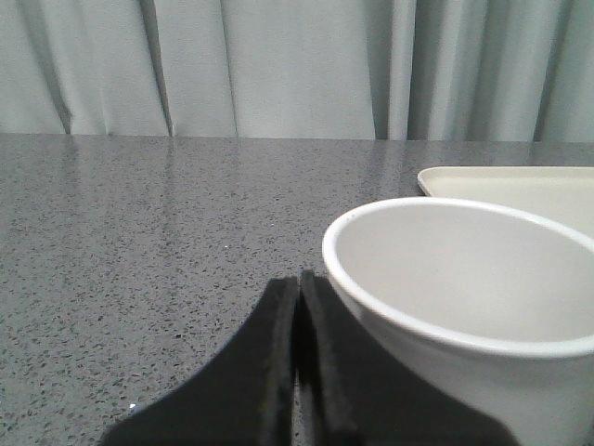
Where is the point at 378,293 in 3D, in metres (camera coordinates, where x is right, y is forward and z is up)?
(0.033, 0.189, -0.038)

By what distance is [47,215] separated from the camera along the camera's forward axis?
0.375m

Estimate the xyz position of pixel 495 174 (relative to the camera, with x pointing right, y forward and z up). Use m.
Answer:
(0.198, 0.459, 0.028)

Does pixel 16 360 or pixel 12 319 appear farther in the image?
pixel 12 319

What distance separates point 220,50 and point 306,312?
1.705 feet

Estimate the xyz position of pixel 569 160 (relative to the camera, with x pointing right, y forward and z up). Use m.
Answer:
(0.317, 0.536, 0.049)

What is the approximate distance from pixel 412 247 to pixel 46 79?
57.1 cm

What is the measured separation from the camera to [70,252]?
1.044 ft

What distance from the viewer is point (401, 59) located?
576 mm

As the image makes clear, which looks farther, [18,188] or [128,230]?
[18,188]

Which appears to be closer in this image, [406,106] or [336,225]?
[336,225]

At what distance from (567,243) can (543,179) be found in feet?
1.095

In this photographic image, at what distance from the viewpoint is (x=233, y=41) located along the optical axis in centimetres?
56.3

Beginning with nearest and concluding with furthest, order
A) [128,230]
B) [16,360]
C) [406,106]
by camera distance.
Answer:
[16,360] → [128,230] → [406,106]

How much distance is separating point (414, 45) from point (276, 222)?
1.171 ft

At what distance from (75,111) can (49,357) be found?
456mm

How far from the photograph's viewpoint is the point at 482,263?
18.6 cm

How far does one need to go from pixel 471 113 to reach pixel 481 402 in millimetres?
580

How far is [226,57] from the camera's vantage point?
22.55 inches

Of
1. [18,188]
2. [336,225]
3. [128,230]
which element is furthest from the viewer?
[18,188]

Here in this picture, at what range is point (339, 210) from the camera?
392mm

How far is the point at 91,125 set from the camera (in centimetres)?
60.9

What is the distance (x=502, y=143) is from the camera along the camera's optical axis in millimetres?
605
